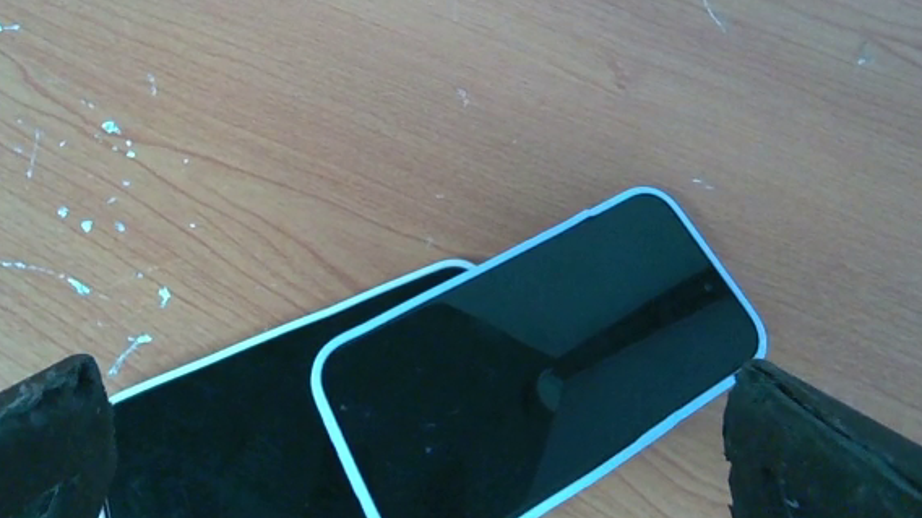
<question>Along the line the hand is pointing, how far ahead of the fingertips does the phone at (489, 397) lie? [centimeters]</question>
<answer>7.5 centimeters</answer>
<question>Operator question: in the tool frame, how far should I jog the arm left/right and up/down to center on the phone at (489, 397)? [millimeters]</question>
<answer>24 millimeters right, 86 millimeters down</answer>
